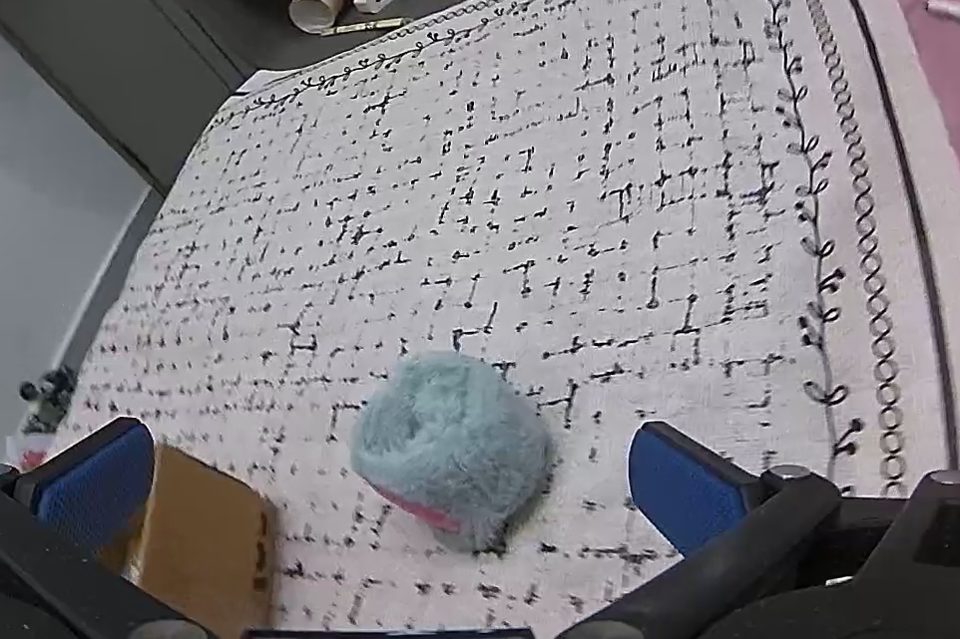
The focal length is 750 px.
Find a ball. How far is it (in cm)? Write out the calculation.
Pixel: (448, 445)
Edge pixels: (405, 509), (508, 381)
Size in the image = sqrt((508 - 405)**2 + (509 - 381)**2) = 164 px
Actual size ~ 7.5 cm
Distance from the camera = focal length * actual size / size in the image = 750 * 7.5 / 164 = 34.3 cm
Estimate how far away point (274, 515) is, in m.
0.434
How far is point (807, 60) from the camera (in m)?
0.400
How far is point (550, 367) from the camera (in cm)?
37.9
